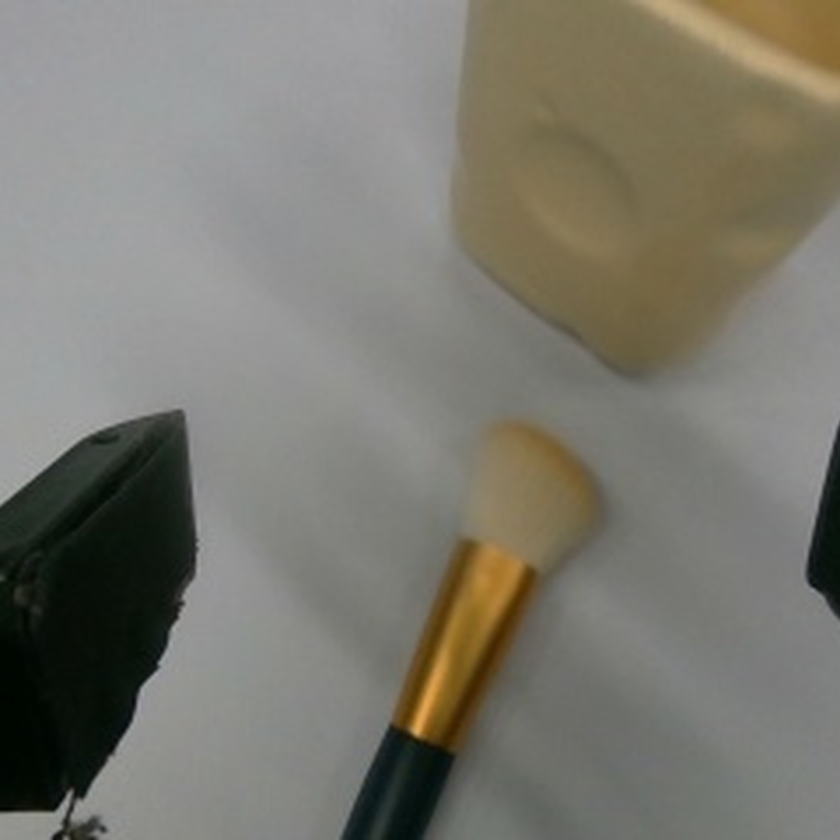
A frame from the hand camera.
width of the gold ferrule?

18mm

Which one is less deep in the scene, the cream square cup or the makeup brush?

Looks like the cream square cup.

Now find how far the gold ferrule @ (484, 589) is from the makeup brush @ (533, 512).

21mm or so.

